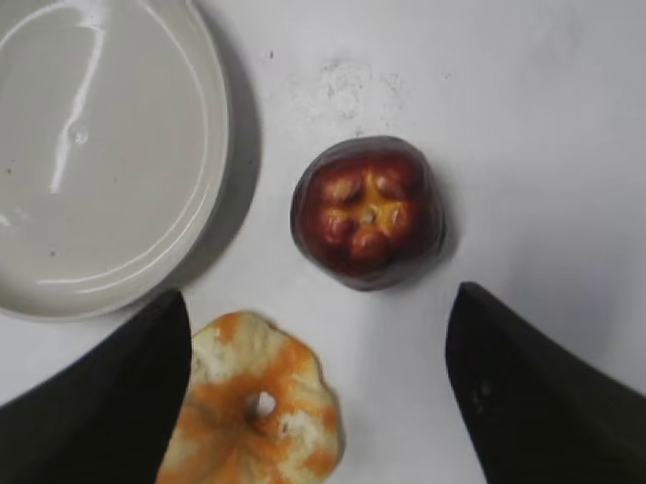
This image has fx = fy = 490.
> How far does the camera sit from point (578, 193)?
About 23.6 cm
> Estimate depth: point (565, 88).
About 23.4 cm
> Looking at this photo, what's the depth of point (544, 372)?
About 8.3 cm
